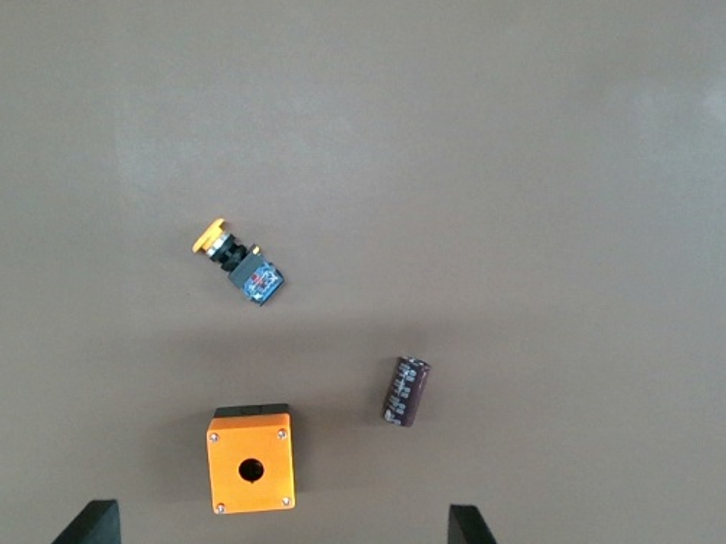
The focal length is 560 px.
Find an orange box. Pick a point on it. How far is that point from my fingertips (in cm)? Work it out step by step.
Where the fingertips would meet: at (289, 518), depth ≈ 16.4 cm
Orange box: at (250, 456), depth ≈ 48.3 cm
Forward = object depth - fingertip depth = 48.3 - 16.4 = 31.9 cm
Right of the fingertips ≈ -5.4 cm
Down from the fingertips ≈ 6.2 cm
Distance = √(forward² + right² + down²) = √(31.9² + (-5.4)² + 6.2²) = 32.9 cm
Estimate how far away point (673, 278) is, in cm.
54.7
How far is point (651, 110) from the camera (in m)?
0.52
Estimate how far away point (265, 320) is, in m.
0.53
